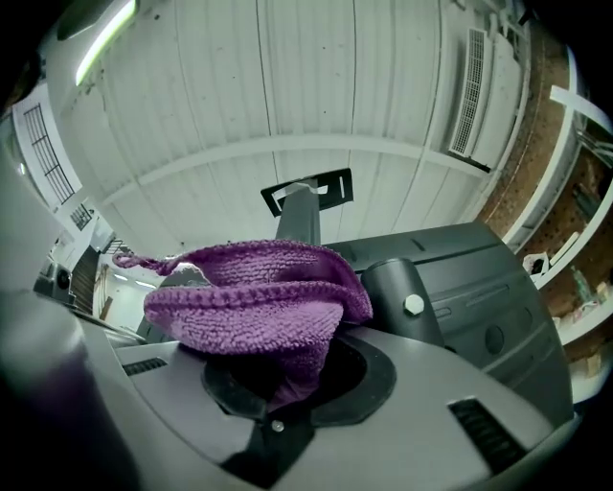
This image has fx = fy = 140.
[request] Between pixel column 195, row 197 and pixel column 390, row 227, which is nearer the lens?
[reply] pixel column 195, row 197
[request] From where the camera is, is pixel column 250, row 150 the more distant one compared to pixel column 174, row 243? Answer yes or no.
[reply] no
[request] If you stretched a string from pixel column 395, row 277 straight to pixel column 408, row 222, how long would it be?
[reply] roughly 7.1 feet
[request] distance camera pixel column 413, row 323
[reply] roughly 0.2 feet
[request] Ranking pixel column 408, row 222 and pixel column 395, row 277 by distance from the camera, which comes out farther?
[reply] pixel column 408, row 222
